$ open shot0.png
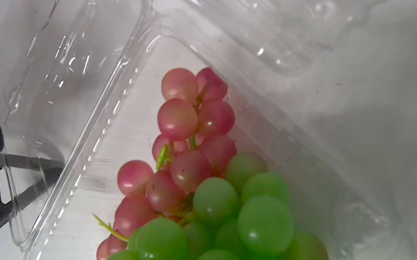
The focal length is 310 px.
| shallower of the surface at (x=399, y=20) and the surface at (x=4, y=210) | surface at (x=399, y=20) |
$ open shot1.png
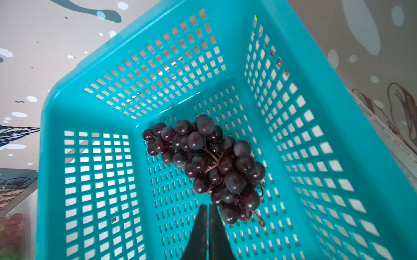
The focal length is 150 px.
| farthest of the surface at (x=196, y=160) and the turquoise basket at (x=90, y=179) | turquoise basket at (x=90, y=179) |
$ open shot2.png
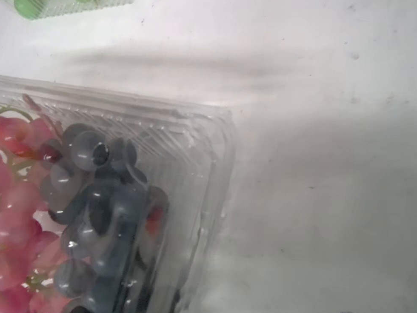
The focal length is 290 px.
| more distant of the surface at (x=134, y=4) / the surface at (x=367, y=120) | surface at (x=134, y=4) |
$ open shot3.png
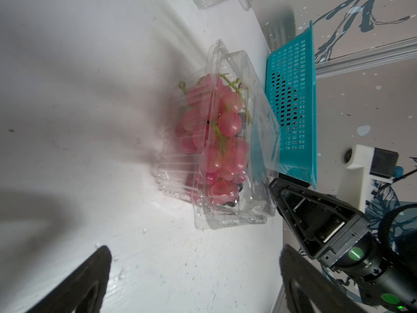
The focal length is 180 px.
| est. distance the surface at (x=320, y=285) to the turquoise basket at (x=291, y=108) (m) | 0.393 |
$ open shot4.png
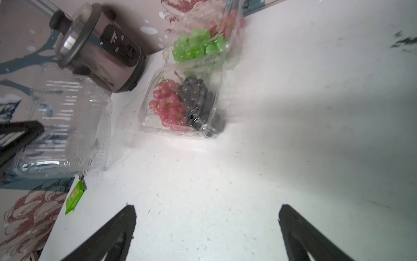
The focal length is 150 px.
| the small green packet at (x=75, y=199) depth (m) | 0.443 |
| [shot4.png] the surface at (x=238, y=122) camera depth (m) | 0.244 |
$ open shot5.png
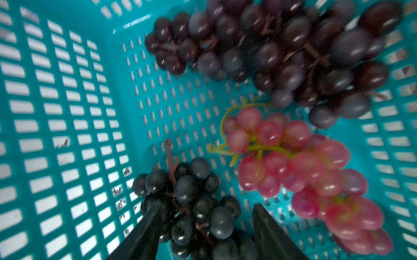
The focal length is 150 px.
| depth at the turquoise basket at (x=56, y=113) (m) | 0.096 |
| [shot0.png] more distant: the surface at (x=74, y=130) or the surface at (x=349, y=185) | surface at (x=74, y=130) |
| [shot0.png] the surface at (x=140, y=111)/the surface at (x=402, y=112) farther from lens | surface at (x=140, y=111) |
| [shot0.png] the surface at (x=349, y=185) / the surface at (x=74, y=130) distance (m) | 0.226 |
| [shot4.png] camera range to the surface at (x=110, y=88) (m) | 0.489 |
